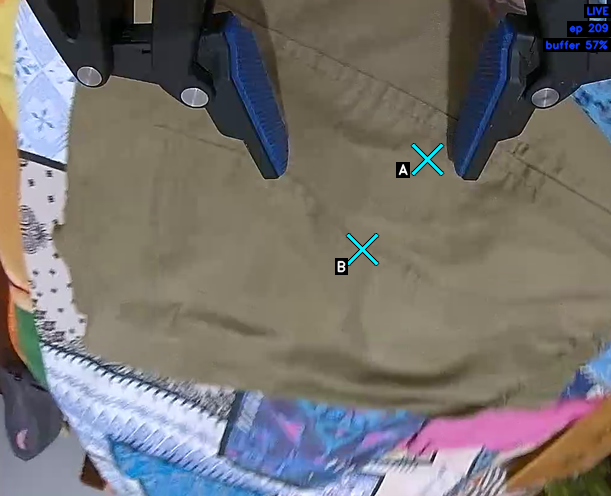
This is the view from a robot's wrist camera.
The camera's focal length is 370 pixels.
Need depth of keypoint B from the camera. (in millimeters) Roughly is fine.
156 mm
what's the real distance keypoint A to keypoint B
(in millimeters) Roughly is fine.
51 mm
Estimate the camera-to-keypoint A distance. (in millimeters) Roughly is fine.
119 mm
